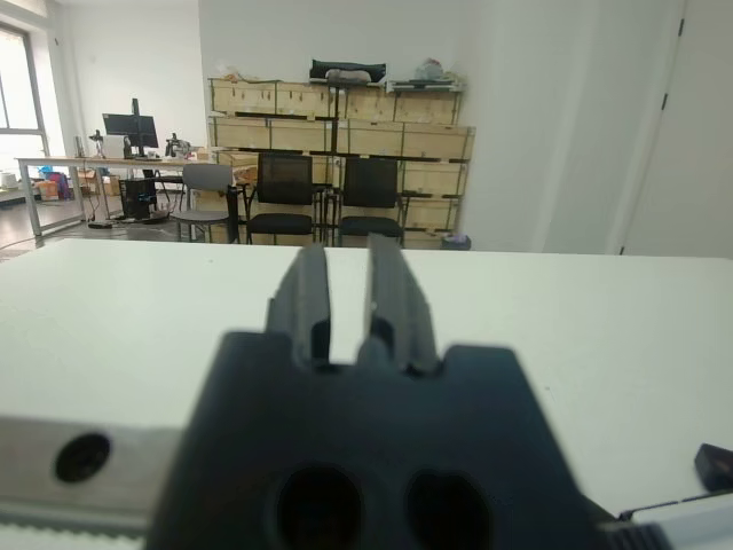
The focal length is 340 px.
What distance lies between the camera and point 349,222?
2651 mm

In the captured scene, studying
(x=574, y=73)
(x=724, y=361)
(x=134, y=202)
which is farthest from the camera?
(x=134, y=202)

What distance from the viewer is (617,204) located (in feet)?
8.927

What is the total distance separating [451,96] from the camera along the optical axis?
8.877 ft

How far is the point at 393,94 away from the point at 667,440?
291.4 cm

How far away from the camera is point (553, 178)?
108.47 inches

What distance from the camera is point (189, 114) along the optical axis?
11.519ft

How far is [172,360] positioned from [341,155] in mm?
2717

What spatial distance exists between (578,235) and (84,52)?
5100 mm

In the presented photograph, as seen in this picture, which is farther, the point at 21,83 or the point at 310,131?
the point at 21,83

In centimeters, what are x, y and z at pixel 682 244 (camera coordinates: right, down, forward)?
(221.6, -21.1, 218.4)

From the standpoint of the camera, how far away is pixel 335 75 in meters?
2.609

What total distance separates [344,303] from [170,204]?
12.707ft

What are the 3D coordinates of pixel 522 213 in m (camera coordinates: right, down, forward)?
(1.499, -0.535, 2.869)

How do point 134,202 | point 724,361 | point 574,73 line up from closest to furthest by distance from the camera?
point 724,361 → point 574,73 → point 134,202

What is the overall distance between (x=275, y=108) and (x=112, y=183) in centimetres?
225.3

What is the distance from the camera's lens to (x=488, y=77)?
2.614m

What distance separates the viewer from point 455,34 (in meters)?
2.622

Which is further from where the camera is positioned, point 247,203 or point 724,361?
point 247,203

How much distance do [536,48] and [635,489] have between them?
3.206 metres

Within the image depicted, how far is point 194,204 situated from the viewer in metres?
2.754

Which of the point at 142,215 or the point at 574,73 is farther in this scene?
the point at 142,215

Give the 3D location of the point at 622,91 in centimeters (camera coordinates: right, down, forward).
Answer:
(207.7, -139.7, 249.3)
